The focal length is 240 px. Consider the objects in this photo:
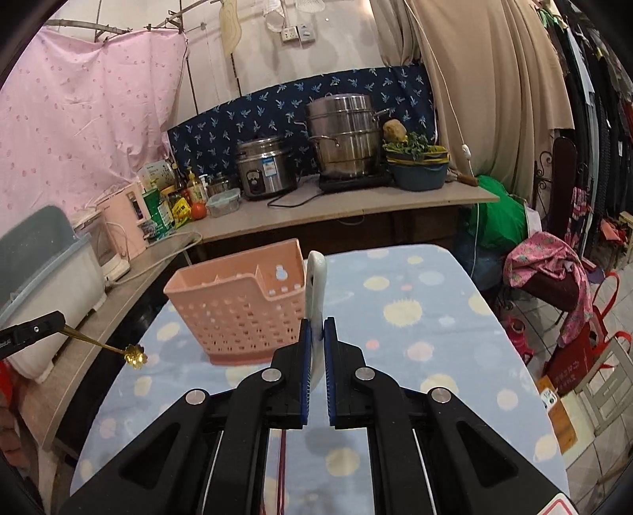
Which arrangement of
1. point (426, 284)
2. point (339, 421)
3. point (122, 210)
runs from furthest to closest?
point (122, 210) > point (426, 284) > point (339, 421)

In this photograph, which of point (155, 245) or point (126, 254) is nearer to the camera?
point (126, 254)

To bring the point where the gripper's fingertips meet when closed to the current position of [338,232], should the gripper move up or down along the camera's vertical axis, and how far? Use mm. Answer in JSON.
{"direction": "up", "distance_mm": 153}

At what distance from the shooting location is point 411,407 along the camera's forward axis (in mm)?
60

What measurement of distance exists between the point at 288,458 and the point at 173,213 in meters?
1.14

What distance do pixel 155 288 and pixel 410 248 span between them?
2.531 feet

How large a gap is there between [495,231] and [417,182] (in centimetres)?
38.9

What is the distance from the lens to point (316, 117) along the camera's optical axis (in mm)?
782

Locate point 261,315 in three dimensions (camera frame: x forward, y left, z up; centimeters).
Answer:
(29.3, 7.0, -6.0)

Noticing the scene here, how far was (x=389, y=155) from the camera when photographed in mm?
772

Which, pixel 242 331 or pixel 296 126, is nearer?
pixel 242 331

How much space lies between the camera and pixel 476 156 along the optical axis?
0.97 metres

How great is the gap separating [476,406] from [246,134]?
1355 mm

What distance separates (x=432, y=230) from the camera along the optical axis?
84.6 cm

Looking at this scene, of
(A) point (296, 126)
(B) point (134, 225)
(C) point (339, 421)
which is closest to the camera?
(C) point (339, 421)

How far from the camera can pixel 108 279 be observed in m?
0.52

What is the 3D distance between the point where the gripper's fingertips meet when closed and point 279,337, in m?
0.20

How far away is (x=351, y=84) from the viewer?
3.126 ft

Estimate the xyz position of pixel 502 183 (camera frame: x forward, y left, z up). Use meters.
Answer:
(1.013, -1.019, 0.458)

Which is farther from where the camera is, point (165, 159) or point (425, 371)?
point (165, 159)

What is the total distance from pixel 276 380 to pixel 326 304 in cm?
34.8

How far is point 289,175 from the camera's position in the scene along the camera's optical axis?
3.310 ft

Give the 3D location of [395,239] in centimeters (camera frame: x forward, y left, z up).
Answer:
(88.7, -29.1, 9.9)

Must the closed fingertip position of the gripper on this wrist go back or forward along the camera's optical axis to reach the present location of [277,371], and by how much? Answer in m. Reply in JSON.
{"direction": "back", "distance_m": 0.054}

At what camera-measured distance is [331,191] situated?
905 mm

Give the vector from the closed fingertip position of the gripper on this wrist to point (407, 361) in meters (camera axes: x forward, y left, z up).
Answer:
(0.154, -0.113, -0.084)

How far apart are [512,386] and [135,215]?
1.06 metres
